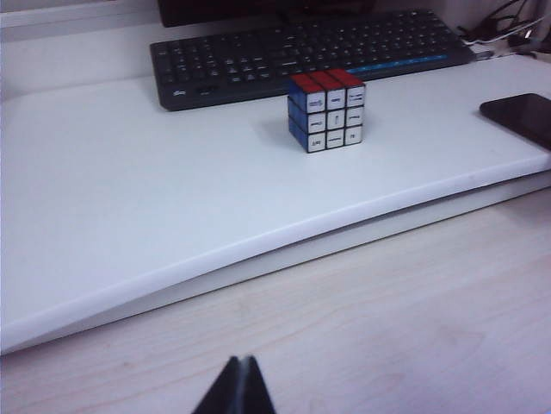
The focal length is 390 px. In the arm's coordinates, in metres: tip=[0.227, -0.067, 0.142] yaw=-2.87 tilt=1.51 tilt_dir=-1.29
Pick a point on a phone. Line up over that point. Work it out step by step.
Phone: at (521, 116)
Spot straight below the gripper: below the image
Offset right in the image ≈ 0.237 m
Offset up in the image ≈ 0.317 m
Image right, in the arm's axes = (cos(yaw), sin(yaw)) = (cos(-2.87), sin(-2.87)) = (-0.963, -0.268)
Image up, in the arm's axes = (-sin(yaw), cos(yaw)) = (0.268, -0.963)
Move = offset right × image right + offset up × image up = 0.237 × (-0.963, -0.268) + 0.317 × (0.268, -0.963) = (-0.143, -0.369) m
New position = tip + move = (0.227, -0.067) + (-0.143, -0.369) = (0.084, -0.436) m
Distance to move = √((-0.143)² + (-0.369)²) = 0.396 m
Lined up to begin with (within 0.02 m)? 0.396 ≥ 0.02, so no
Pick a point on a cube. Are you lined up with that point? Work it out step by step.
Cube: at (327, 111)
Spot straight below the gripper: below the image
Offset right in the image ≈ 0.044 m
Offset up in the image ≈ 0.288 m
Image right, in the arm's axes = (cos(yaw), sin(yaw)) = (cos(-2.87), sin(-2.87)) = (-0.963, -0.268)
Image up, in the arm's axes = (-sin(yaw), cos(yaw)) = (0.268, -0.963)
Move = offset right × image right + offset up × image up = 0.044 × (-0.963, -0.268) + 0.288 × (0.268, -0.963) = (0.035, -0.289) m
New position = tip + move = (0.227, -0.067) + (0.035, -0.289) = (0.262, -0.356) m
Distance to move = √(0.035² + (-0.289)²) = 0.291 m
Lined up (within 0.02 m)? 0.291 ≥ 0.02, so no
